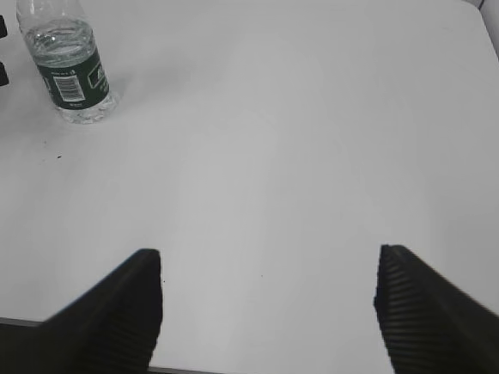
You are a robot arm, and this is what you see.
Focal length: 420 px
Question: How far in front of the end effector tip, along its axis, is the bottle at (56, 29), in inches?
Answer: 11.9 in

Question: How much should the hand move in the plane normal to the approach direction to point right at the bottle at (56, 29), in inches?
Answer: 7.2 in left / 1.9 in up

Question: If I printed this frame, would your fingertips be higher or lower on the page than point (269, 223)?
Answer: lower

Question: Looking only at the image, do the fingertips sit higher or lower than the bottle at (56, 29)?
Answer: lower

